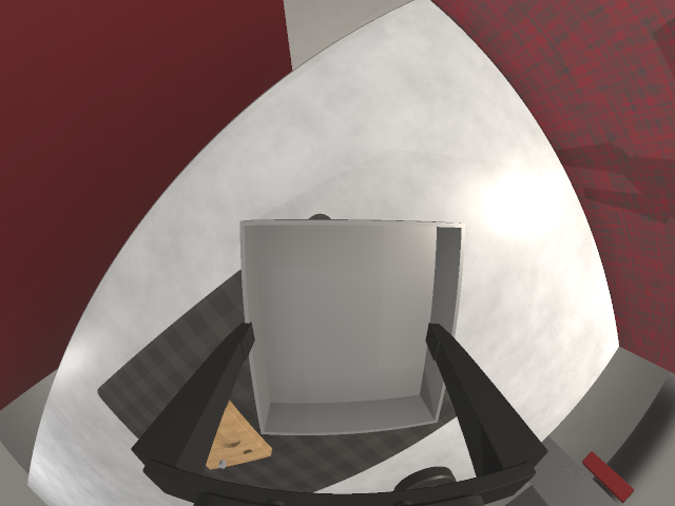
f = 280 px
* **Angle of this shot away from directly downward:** 9 degrees
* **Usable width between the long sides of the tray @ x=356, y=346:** 153 mm
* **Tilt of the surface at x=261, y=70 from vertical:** 0 degrees
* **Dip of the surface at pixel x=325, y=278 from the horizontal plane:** 0 degrees
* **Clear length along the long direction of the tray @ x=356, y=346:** 174 mm
